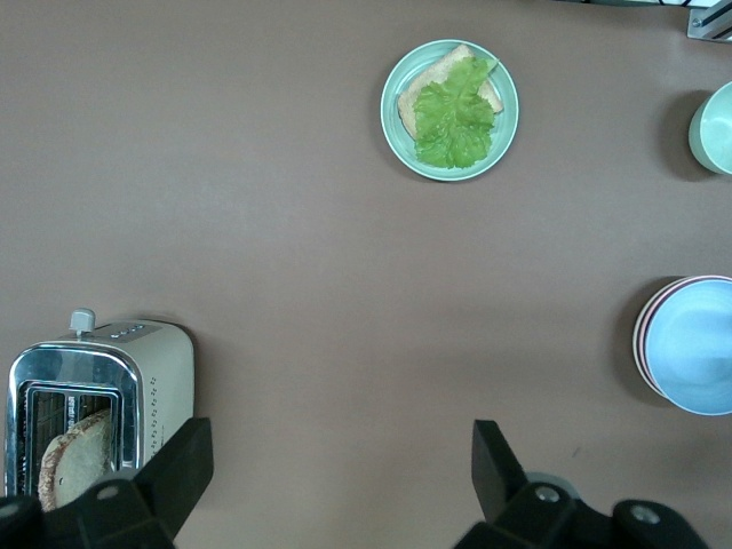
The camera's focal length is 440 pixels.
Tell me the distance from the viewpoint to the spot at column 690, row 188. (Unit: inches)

26.2 in or so.

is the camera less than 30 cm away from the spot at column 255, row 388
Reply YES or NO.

NO

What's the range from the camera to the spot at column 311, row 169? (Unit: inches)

Roughly 25.7 in.

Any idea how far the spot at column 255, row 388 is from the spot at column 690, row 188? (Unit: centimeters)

Approximately 72.8 cm.

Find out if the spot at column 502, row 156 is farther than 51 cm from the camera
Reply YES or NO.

YES

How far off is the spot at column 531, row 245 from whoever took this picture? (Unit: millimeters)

It's about 668 mm away.

